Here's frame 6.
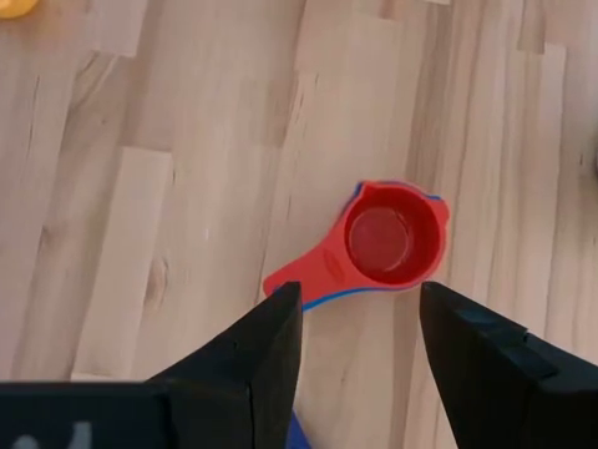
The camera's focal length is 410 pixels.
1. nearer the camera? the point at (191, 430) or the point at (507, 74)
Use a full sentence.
Between the point at (191, 430) and the point at (507, 74), the one that comes first in depth is the point at (191, 430).
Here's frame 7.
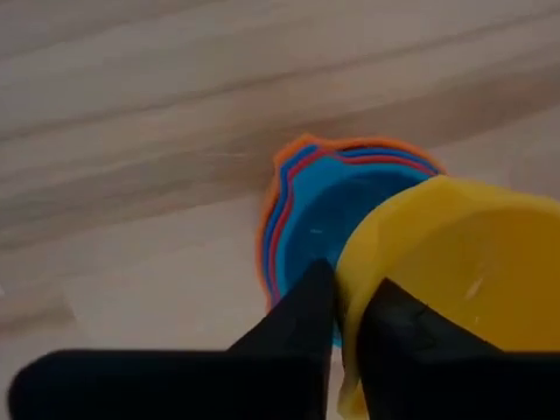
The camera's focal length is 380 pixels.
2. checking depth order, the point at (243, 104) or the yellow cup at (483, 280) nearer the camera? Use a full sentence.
Of the point at (243, 104) and the yellow cup at (483, 280), the shallower in depth is the yellow cup at (483, 280).
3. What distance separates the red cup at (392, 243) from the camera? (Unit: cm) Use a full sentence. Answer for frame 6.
The camera is separated from the red cup at (392, 243) by 33.7 centimetres.
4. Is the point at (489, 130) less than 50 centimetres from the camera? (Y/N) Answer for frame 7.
Y
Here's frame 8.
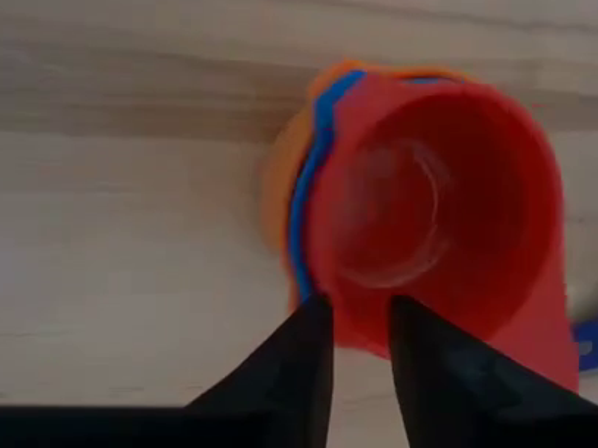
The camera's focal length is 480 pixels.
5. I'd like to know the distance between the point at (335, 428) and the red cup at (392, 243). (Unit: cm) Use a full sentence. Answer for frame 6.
From the point at (335, 428) to the red cup at (392, 243) it is 16.2 centimetres.
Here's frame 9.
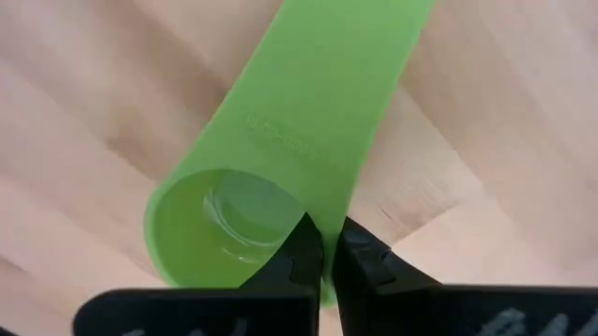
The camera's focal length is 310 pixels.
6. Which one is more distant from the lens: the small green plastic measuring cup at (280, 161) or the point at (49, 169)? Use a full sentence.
Of the pair the small green plastic measuring cup at (280, 161) and the point at (49, 169), the one farther out is the point at (49, 169).
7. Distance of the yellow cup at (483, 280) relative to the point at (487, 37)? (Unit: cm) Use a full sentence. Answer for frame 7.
The 3D distance between the point at (487, 37) and the yellow cup at (483, 280) comes to 12.7 centimetres.
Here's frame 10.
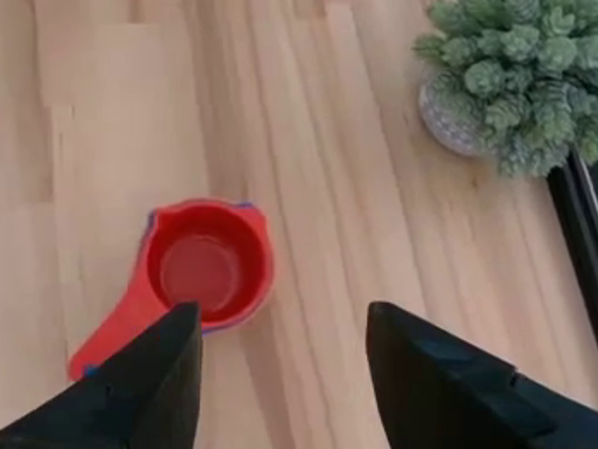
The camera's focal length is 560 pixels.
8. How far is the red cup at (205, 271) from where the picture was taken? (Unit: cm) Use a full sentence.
From the lens, the red cup at (205, 271) is about 37.8 centimetres away.
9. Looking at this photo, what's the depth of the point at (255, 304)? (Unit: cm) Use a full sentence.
Along the camera's viewing axis, the point at (255, 304) is 33.7 centimetres out.
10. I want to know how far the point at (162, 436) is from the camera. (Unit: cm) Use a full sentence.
The distance between the lens and the point at (162, 436) is 7.0 centimetres.
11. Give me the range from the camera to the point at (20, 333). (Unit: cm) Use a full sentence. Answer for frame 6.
The depth at the point at (20, 333) is 33.9 centimetres.
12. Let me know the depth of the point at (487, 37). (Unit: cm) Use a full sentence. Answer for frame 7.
Judging by eye, the point at (487, 37) is 17.6 centimetres from the camera.
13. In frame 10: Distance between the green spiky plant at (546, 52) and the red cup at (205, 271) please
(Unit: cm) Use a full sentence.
The estimated distance from the red cup at (205, 271) to the green spiky plant at (546, 52) is 24.9 centimetres.
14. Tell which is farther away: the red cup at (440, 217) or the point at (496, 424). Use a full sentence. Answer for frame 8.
Comparing the red cup at (440, 217) with the point at (496, 424), the object at greater depth is the red cup at (440, 217).
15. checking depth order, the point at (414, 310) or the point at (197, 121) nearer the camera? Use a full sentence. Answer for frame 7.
The nearer to the camera, of the point at (414, 310) and the point at (197, 121), is the point at (414, 310).
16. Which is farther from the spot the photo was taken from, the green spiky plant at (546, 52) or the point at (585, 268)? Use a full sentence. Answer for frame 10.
Of the green spiky plant at (546, 52) and the point at (585, 268), the more distant from the viewpoint is the point at (585, 268).
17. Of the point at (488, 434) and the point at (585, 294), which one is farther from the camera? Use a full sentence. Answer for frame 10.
When the point at (585, 294) and the point at (488, 434) are compared by camera distance, the farther is the point at (585, 294).
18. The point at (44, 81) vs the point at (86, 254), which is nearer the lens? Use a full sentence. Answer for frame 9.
In the depth comparison of the point at (44, 81) and the point at (86, 254), the closer one is the point at (44, 81).
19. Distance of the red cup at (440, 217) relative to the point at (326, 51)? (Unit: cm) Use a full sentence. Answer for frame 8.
Between the point at (326, 51) and the red cup at (440, 217), the distance is 7.5 centimetres.
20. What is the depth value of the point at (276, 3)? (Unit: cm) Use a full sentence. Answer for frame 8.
The point at (276, 3) lies at roughly 16.6 centimetres from the camera.
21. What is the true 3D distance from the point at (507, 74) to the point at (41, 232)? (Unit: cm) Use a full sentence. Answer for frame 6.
distance from the point at (507, 74) to the point at (41, 232) is roughly 43.9 centimetres
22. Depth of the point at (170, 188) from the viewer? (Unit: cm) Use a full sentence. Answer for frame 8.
Relative to the camera, the point at (170, 188) sits at a depth of 17.0 centimetres.
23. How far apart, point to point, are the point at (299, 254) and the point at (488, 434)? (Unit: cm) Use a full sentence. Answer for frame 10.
The 3D distance between the point at (299, 254) and the point at (488, 434) comes to 34.4 centimetres.
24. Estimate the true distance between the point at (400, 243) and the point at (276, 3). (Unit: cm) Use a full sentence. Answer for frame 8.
The point at (400, 243) and the point at (276, 3) sit about 9.6 centimetres from each other.
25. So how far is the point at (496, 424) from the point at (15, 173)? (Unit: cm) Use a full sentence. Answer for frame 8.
The distance from the point at (496, 424) to the point at (15, 173) is 15.8 centimetres.
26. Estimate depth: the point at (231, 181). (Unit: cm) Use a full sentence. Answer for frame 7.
The picture puts the point at (231, 181) at a depth of 18.7 centimetres.
